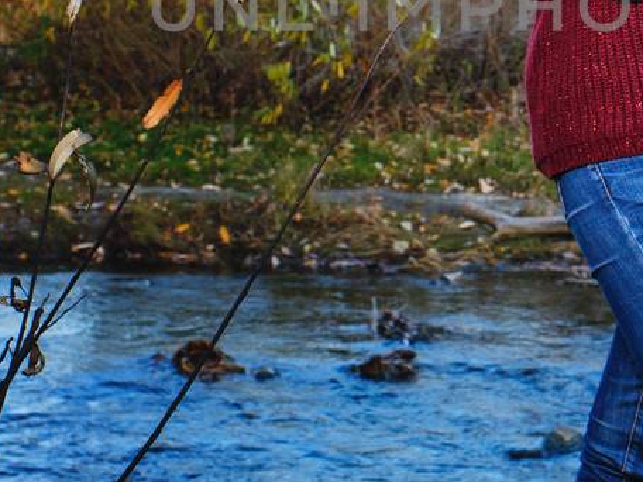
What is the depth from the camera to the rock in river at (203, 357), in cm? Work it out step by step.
Edge pixels: (171, 365), (240, 364)
Physical size across the view ≈ 23.8 cm
Size in pixels = √((240 - 171)² + (365 - 364)²) = 69 px
Focal length ≈ 2020 px
Depth = focal length × physical size / size in pixels = 2020 × 23.8 / 69 = 696.8 cm
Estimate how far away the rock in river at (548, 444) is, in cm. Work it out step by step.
Edge pixels: (506, 451), (582, 437)
Physical size across the view ≈ 23.2 cm
Size in pixels = √((582 - 506)² + (451 - 437)²) = 77 px
Depth = focal length × physical size / size in pixels = 2020 × 23.2 / 77 = 608.6 cm
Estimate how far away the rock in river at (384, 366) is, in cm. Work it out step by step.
Edge pixels: (350, 373), (417, 362)
Physical size across the view ≈ 23.4 cm
Size in pixels = √((417 - 350)² + (373 - 362)²) = 68 px
Depth = focal length × physical size / size in pixels = 2020 × 23.4 / 68 = 695.1 cm
